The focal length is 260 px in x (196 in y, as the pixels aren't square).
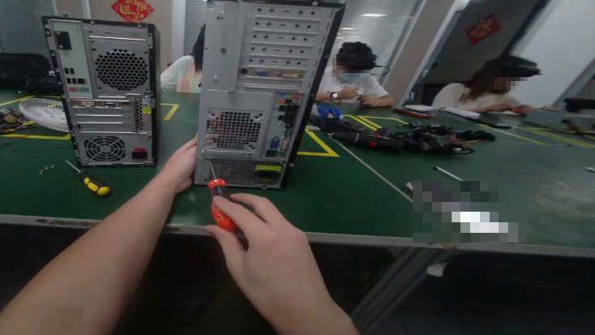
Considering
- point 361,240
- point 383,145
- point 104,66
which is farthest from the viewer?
point 383,145

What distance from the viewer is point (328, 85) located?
1.63 m

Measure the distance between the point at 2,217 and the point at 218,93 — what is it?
1.383 feet

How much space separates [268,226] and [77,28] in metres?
0.46

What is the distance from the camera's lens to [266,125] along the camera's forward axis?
0.43 m

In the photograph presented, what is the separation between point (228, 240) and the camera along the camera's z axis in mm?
276

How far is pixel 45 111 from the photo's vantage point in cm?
52.4

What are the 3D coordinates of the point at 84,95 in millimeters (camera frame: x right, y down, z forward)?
(-364, -165, 345)

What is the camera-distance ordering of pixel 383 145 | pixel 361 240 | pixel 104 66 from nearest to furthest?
pixel 104 66 < pixel 361 240 < pixel 383 145

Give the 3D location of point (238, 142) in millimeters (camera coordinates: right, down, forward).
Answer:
(-100, -55, 436)

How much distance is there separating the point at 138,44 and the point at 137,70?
0.188 ft

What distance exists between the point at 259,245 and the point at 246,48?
326mm

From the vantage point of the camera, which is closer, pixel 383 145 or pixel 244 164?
pixel 244 164

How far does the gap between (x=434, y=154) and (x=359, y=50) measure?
0.92m

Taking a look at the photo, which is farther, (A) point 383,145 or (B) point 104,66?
(A) point 383,145

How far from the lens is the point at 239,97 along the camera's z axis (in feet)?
1.25

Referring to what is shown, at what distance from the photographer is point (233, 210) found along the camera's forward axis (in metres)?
0.26

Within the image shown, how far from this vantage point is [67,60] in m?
0.30

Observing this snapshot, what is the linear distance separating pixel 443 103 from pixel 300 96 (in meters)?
1.90

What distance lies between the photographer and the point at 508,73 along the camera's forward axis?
176.4cm

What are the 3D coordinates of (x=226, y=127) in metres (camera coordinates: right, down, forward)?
(-0.114, -0.086, 0.411)

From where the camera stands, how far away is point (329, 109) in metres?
1.16
